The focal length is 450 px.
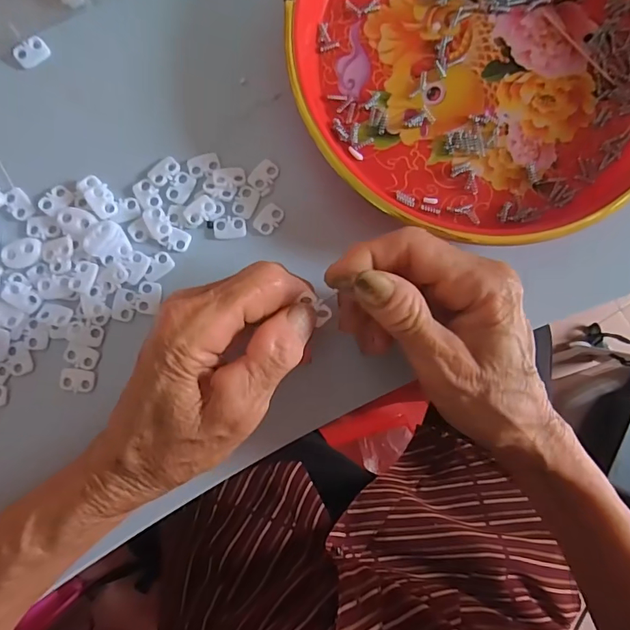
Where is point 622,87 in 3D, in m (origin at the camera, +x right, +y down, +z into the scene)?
(0.180, -0.132, 0.260)

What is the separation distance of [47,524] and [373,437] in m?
0.792

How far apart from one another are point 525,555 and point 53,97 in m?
0.473

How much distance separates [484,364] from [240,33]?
23.7 cm

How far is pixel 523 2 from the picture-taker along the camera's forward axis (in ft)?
0.877

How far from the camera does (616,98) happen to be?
0.854ft

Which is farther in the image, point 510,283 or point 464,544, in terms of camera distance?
point 464,544

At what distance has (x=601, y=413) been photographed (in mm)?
624

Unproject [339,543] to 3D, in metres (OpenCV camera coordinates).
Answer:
(0.022, 0.194, 0.369)

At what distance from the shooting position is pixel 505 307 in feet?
0.625

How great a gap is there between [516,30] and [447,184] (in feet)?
0.332

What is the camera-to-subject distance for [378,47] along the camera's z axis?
0.271 m

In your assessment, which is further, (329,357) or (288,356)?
(329,357)

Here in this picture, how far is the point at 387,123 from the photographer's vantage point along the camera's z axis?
0.265 meters

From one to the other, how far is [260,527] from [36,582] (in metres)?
0.209

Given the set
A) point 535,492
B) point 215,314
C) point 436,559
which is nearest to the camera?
point 215,314

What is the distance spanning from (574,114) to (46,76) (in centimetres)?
31.0

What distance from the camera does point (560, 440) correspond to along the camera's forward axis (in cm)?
19.9

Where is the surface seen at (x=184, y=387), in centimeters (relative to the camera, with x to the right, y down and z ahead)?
(-5.1, 2.9, 18.0)

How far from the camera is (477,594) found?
356 mm

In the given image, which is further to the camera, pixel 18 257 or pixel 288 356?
pixel 18 257

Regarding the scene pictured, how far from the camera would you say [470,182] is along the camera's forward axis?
0.259m

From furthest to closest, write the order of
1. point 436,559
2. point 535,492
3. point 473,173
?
point 436,559 → point 473,173 → point 535,492
